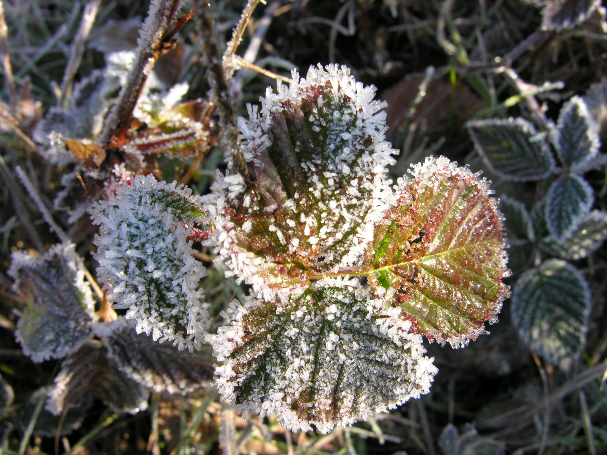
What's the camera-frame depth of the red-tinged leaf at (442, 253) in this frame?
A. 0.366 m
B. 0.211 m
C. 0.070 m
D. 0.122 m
D. 0.122 m
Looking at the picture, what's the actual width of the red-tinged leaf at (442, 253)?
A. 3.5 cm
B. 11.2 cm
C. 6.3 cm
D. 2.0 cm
A. 3.5 cm
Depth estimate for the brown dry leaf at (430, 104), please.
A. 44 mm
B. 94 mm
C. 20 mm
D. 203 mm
D. 203 mm
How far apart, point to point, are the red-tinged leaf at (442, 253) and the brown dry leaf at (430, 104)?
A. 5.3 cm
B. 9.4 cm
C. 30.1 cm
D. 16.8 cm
B. 9.4 cm
